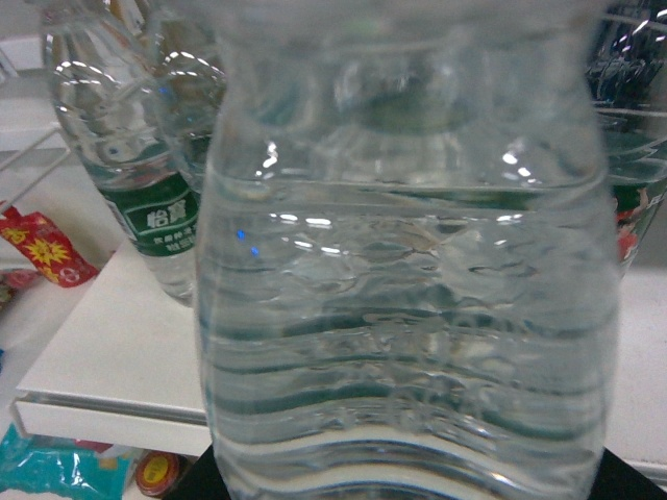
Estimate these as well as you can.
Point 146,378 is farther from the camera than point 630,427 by 61 mm.
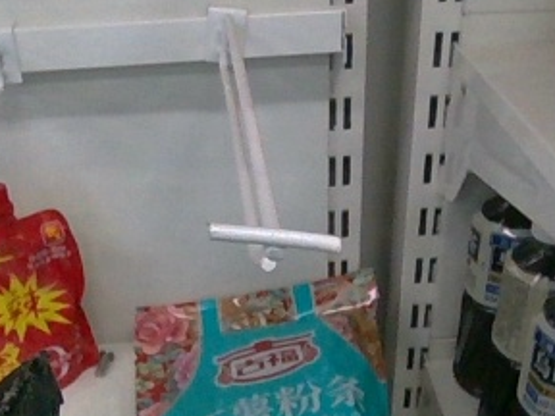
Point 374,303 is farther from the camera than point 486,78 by 133 mm.
